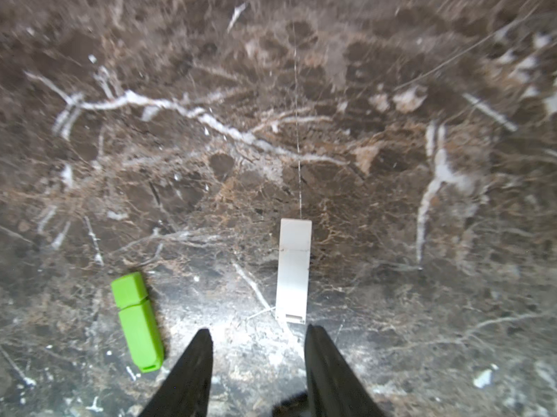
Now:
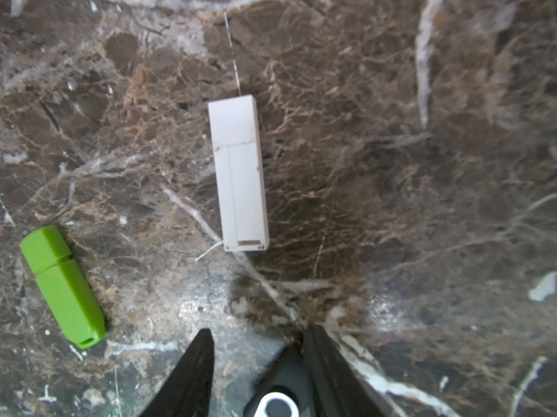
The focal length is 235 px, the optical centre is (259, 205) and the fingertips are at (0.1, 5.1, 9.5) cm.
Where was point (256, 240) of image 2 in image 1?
[299, 316]
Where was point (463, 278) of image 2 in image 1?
[433, 364]
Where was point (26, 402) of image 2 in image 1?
[72, 409]
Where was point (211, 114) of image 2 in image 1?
[281, 225]
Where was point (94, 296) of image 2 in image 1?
[159, 331]
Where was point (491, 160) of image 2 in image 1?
[457, 291]
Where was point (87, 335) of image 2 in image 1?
[151, 362]
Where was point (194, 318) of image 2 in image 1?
[238, 361]
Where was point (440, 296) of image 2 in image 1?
[417, 373]
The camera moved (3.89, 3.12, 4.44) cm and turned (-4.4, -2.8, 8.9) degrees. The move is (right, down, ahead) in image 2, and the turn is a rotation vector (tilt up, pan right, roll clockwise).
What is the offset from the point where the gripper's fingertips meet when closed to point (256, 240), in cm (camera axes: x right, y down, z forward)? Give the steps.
Same point in image 1: (299, 316)
Lens distortion: small
Without the rotation = (299, 316) rotated by (4.4, 2.8, -8.9) degrees = (324, 288)
Disparity in x = 324 - 256 = 68 px
Pixels from centre = 324 - 259 = 65 px
Depth = (focal length * move right - pixels from centre * move ahead) / disparity = (235 * 3.89 - 65 * 4.44) / 68 = (914.15 - 288.6) / 68 = 625.55 / 68 = 9.2 cm
Right of the camera = (x - centre x) * depth / focal length = (256 - 259) * 9.2 / 235 = -0.1 cm
Down from the camera = (y - centre y) * depth / focal length = (240 - 205) * 9.2 / 235 = 1.4 cm
From the fingertips = (right, down, depth) - fingertips = (-0.1, 1.4, 9.2) - (0.1, 5.1, 9.5) = (-0.2, -3.7, -0.3) cm
Would closing now pinch that exact spot? no
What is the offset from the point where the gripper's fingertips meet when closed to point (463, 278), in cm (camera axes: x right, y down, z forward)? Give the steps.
Same point in image 1: (433, 364)
Lens distortion: small, but non-square pixels can throw off triangulation
Depth ≈ 8.8 cm
Right of the camera ≈ 7.6 cm
Down from the camera ≈ 2.5 cm
From the fingertips = (right, down, depth) - fingertips = (7.6, 2.5, 8.8) - (0.1, 5.1, 9.5) = (7.5, -2.6, -0.7) cm
Would closing now pinch that exact spot? no
